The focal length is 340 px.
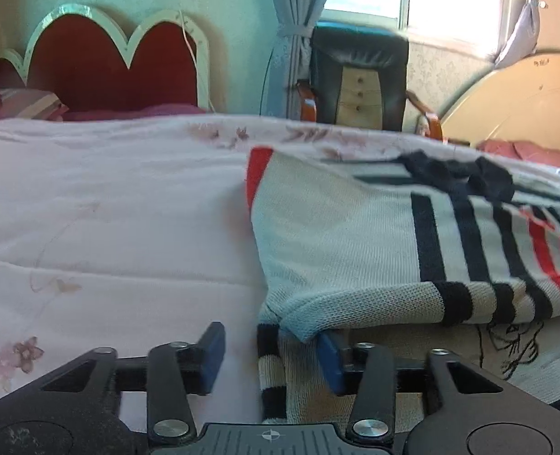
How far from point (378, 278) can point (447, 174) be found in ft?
0.718

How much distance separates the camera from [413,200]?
0.271m

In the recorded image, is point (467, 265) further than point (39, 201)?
No

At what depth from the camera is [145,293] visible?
0.612 ft

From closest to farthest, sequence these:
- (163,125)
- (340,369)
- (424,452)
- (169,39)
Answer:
(424,452) < (340,369) < (163,125) < (169,39)

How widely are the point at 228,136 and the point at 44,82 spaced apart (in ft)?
5.386

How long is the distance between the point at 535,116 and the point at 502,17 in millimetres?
567

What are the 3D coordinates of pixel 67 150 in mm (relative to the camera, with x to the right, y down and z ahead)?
(-259, -99, 354)

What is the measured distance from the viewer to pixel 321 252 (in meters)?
0.203

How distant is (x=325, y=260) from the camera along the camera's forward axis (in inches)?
7.77

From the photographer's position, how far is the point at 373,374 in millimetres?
86

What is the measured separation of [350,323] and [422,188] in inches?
8.72

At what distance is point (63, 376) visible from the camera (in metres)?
0.073

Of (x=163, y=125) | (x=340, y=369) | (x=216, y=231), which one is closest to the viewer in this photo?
(x=340, y=369)

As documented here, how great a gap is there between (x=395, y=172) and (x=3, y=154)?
478mm

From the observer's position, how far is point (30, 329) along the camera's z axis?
0.503ft

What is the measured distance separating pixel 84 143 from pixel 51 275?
0.811ft

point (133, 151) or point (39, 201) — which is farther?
point (133, 151)

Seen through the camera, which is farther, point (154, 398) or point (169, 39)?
point (169, 39)

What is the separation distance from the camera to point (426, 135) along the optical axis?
1.293m

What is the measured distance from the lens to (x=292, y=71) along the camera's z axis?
4.436 feet

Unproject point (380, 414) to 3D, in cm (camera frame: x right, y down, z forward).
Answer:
(2.3, 4.2, 6.7)

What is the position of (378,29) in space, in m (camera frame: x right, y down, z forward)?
(0.450, -0.906, 1.331)
